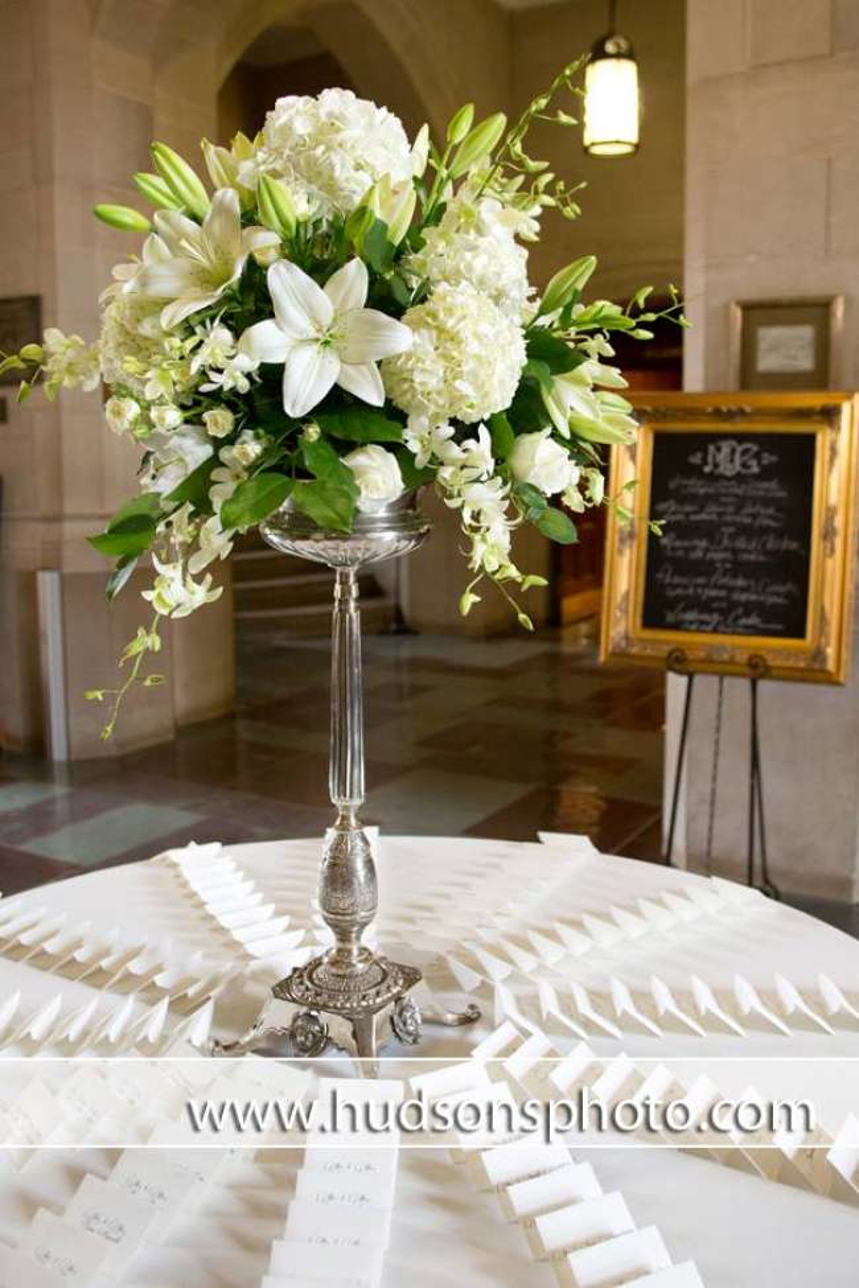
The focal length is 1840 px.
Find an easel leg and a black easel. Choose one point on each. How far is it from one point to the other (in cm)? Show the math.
Easel leg: at (759, 802), depth ≈ 406.1 cm
Black easel: at (753, 773), depth ≈ 395.4 cm
Offset across the image ≈ 7.8 cm
Depth offset = 406.1 - 395.4 = 10.7 cm
Straight-line distance = sqrt(offset across the image^2 + depth offset^2) = sqrt(7.8^2 + 10.7^2) = 13.2 cm
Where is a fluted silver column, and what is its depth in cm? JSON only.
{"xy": [346, 786], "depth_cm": 194.0}
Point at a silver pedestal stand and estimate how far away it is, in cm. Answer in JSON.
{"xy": [348, 865], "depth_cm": 193.9}
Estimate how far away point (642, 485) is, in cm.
396.4
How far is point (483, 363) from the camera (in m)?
1.723
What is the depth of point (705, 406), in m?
3.868
